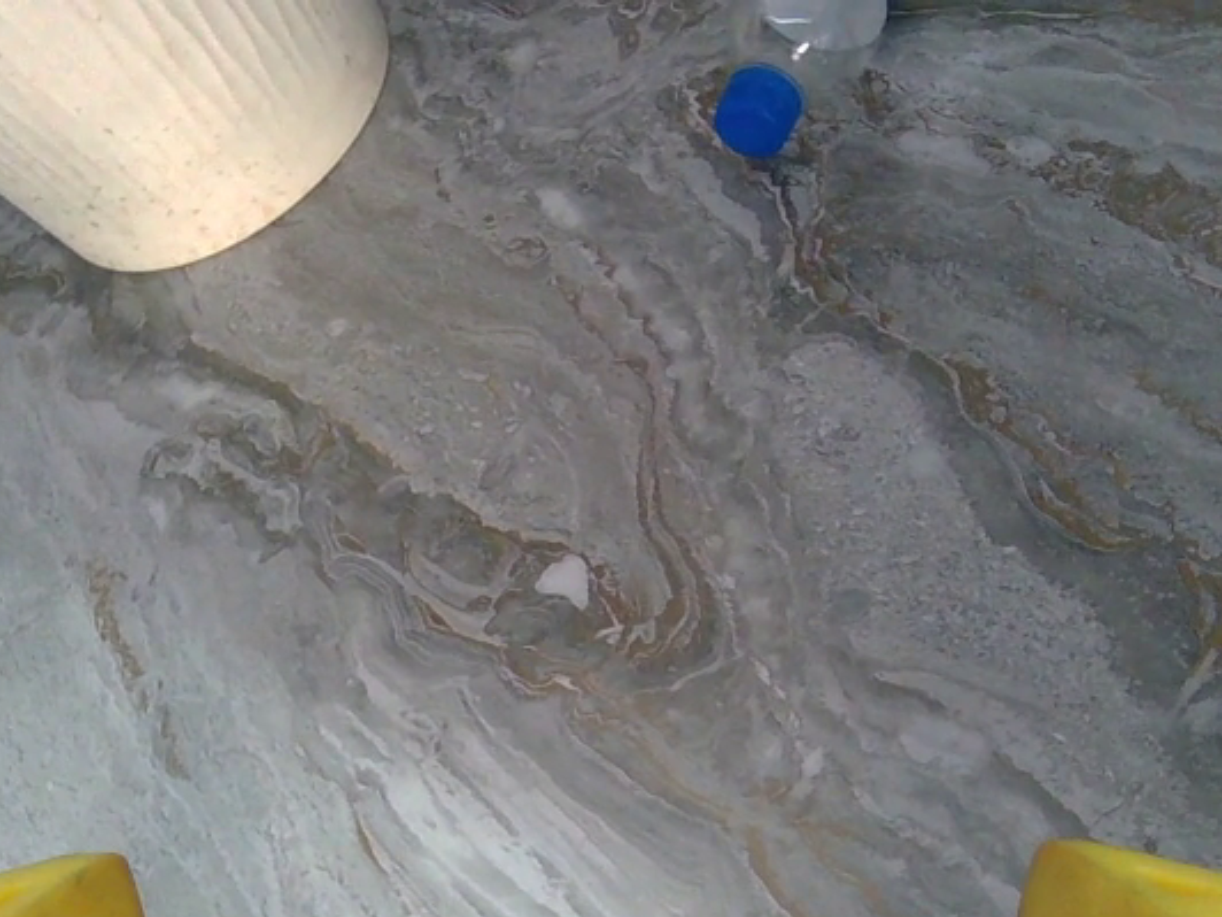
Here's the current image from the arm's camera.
> Left or right: which direction should I push the blue-capped bottle near (795, 44) to close its gap with the photo's centre line?
Left.
> If the blue-capped bottle near (795, 44) slid sideways at a constant speed, which way, right or left, would get it out of the photo later?
Left.
